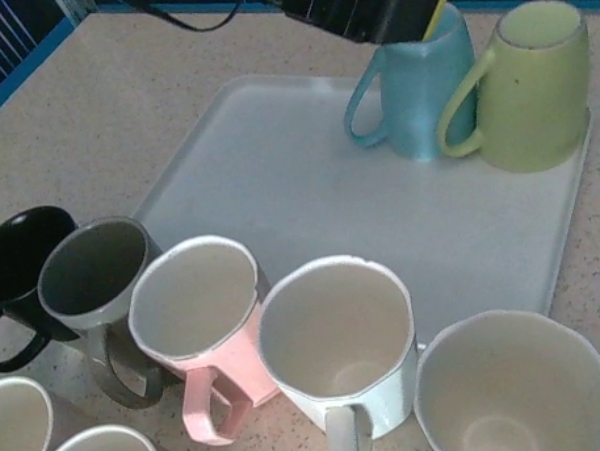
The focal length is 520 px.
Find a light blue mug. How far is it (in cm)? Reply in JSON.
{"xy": [422, 74], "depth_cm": 38.7}
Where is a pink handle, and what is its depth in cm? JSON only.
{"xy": [200, 380], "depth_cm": 28.0}
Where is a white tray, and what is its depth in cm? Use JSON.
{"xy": [268, 174], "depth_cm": 49.6}
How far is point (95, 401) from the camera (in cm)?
41.3
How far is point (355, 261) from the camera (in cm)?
28.1
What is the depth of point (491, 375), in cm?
28.6
